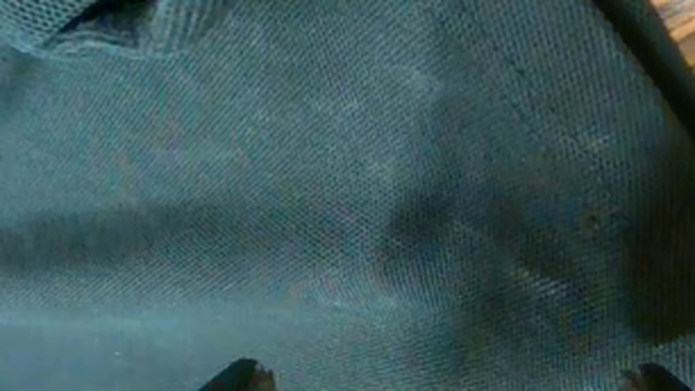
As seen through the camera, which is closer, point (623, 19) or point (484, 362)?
point (623, 19)

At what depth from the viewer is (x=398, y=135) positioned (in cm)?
11.7

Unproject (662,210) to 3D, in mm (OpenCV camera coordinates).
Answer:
(46, 2, 102)

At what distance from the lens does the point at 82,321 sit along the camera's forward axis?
0.185m

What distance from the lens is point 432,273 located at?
128mm

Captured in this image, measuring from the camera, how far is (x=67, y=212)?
0.167 meters

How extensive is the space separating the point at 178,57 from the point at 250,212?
3.2cm

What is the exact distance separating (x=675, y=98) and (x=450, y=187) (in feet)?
0.125

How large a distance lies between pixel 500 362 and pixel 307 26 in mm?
68

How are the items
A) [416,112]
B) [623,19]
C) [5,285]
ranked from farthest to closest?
1. [5,285]
2. [416,112]
3. [623,19]

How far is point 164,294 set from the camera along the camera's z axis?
0.161 m

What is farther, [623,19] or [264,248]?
[264,248]

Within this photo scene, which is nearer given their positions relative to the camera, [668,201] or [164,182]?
[668,201]

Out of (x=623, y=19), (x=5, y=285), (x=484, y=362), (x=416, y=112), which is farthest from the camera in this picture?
(x=5, y=285)

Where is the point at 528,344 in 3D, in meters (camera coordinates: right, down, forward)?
(0.032, 0.026, 0.128)

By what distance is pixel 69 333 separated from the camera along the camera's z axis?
0.653 ft

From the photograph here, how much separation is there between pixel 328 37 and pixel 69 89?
0.057 m

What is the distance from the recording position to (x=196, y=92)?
130mm

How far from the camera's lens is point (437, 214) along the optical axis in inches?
4.80

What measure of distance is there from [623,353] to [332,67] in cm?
6.6

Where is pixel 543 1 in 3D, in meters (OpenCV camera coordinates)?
(0.026, -0.025, 0.092)

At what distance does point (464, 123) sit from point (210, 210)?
59mm

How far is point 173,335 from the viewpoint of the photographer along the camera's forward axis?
0.178 m
